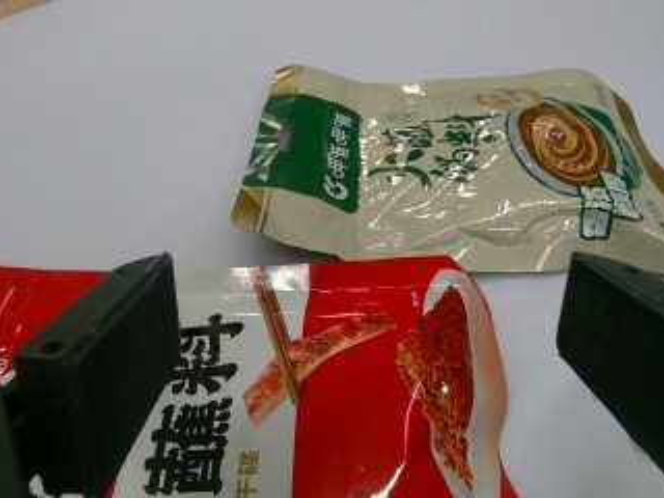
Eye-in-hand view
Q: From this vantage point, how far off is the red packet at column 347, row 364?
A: ~0.136 m.
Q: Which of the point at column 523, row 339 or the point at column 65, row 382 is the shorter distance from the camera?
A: The point at column 65, row 382.
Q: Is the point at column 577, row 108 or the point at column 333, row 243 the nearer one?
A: The point at column 333, row 243.
